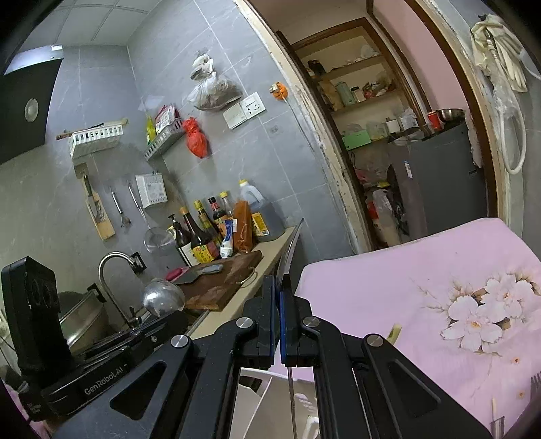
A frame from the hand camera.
Pixel x=442, y=226 has a depth from the camera of 88.3 centimeters.
Judging by eye, pixel x=403, y=174 is 107.5 centimeters from the camera.
Pixel x=174, y=254 has a depth from the camera of 89.2 centimeters.
Judging by eye, pixel x=207, y=114 is 76.8 centimeters from the camera.
